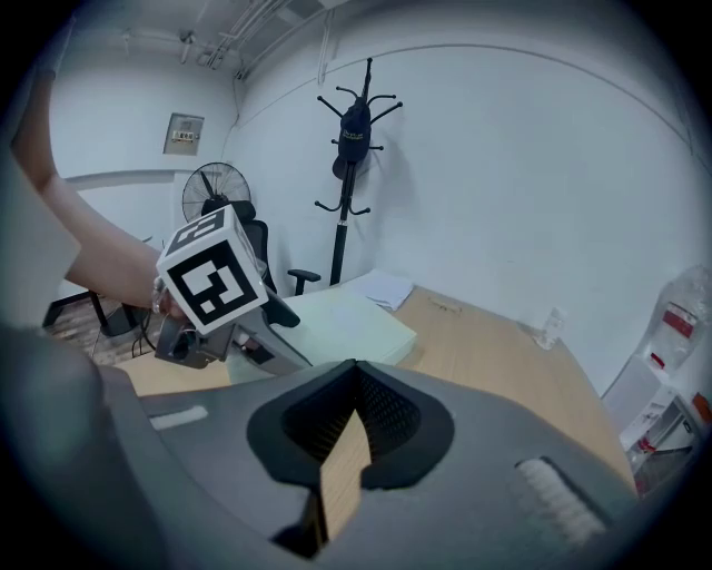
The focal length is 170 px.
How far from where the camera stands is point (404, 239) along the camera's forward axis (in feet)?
2.547

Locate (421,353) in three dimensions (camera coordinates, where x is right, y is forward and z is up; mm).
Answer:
(153, 359, -172)

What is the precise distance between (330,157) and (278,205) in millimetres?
606

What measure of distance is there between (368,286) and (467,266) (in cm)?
43.9

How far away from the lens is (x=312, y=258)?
3.760 feet

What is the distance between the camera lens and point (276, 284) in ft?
4.850

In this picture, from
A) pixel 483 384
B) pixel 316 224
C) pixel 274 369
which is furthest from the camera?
pixel 316 224

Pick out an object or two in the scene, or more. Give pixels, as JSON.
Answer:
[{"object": "folder", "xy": [339, 317]}]

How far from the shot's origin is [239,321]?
14.1cm

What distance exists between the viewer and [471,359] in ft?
1.131

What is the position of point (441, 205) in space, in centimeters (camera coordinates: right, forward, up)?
(37.1, 65.0, 32.3)

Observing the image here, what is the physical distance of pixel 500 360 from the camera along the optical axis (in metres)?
0.338

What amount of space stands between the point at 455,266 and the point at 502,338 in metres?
0.352

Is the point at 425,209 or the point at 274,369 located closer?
the point at 274,369

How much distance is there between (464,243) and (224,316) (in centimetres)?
79.2

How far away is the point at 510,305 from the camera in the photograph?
22.34 inches

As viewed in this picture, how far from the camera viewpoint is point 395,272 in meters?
0.836

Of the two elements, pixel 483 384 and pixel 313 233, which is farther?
pixel 313 233
